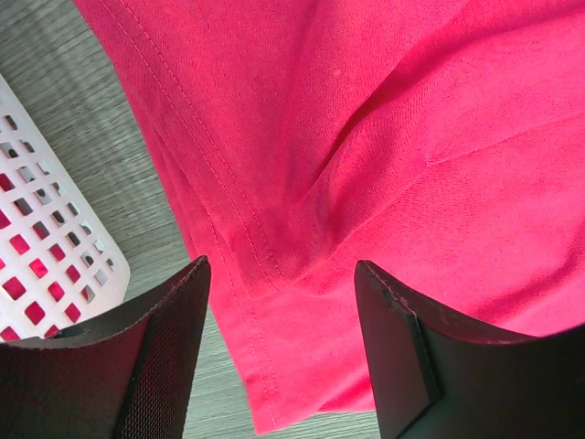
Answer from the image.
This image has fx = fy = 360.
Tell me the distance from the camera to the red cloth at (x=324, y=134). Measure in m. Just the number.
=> 0.147
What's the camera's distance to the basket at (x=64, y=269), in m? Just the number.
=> 0.140
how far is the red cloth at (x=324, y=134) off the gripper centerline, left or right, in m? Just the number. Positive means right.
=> +0.016
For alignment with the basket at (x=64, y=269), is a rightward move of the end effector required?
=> nope
